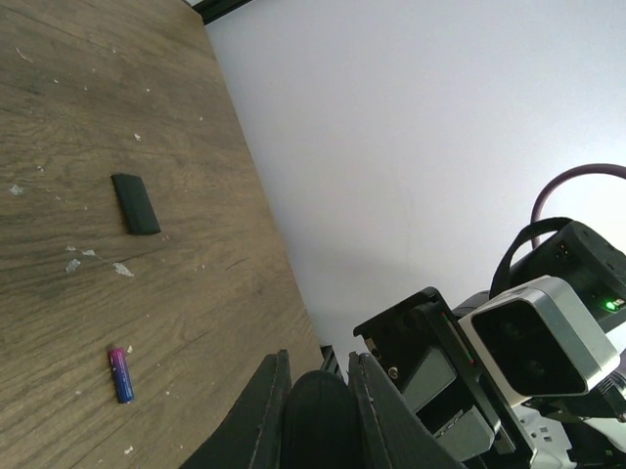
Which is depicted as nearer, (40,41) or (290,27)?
(40,41)

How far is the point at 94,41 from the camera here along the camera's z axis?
41.1 centimetres

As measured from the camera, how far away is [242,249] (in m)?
0.58

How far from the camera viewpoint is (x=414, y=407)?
0.573 ft

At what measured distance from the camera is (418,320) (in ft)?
0.66

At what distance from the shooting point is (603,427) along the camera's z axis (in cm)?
37.9

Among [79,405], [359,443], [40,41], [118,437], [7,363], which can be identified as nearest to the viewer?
[359,443]

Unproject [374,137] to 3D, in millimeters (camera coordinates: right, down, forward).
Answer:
(109, -193, 733)

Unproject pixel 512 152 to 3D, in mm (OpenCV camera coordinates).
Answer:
(352, -153, 687)

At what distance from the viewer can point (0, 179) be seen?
0.882 ft

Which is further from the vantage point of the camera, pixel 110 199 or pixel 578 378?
pixel 110 199

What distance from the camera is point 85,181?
0.34 metres

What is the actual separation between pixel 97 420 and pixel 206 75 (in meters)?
0.57

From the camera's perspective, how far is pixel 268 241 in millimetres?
684

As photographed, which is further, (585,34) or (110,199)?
(585,34)

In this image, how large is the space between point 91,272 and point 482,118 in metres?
0.66

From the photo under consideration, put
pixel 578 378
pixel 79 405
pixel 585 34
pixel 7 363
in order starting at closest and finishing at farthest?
1. pixel 578 378
2. pixel 7 363
3. pixel 79 405
4. pixel 585 34

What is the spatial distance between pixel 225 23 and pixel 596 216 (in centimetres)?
79.0

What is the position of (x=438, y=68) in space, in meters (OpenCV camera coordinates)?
(0.221, -0.306, 0.690)

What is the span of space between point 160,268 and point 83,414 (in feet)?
0.52

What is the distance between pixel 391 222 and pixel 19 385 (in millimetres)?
624

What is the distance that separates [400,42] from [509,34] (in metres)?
0.18

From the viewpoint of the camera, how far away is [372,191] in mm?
749
